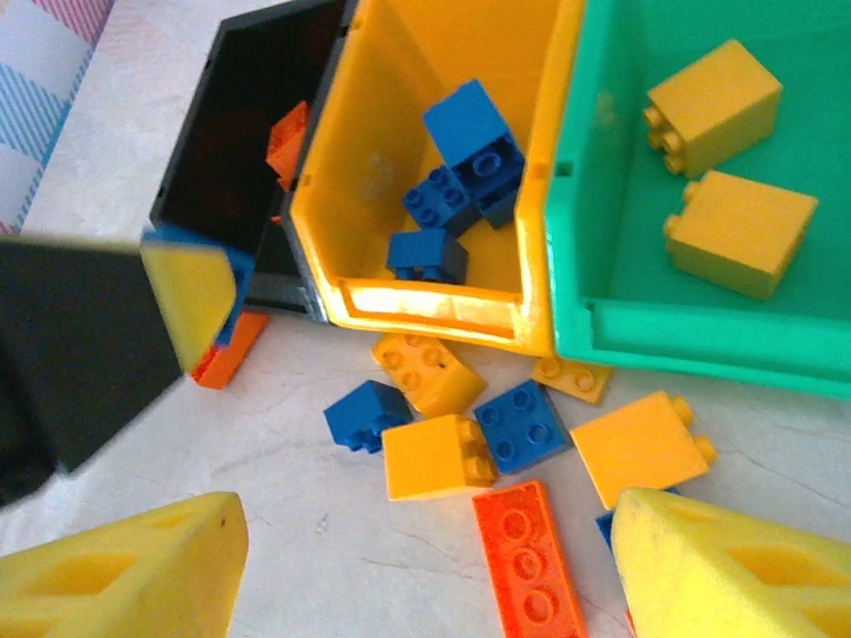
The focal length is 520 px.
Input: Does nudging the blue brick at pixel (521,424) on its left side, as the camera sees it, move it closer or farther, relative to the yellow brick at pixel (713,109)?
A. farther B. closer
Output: B
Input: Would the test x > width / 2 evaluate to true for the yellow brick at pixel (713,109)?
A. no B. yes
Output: B
